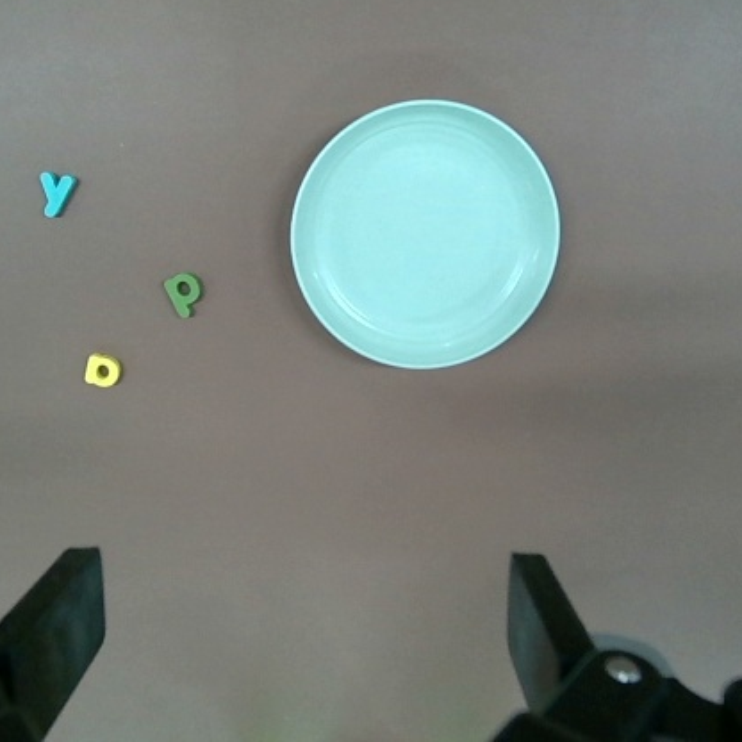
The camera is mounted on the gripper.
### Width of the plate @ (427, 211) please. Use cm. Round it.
20 centimeters

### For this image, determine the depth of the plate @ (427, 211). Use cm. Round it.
52 centimeters

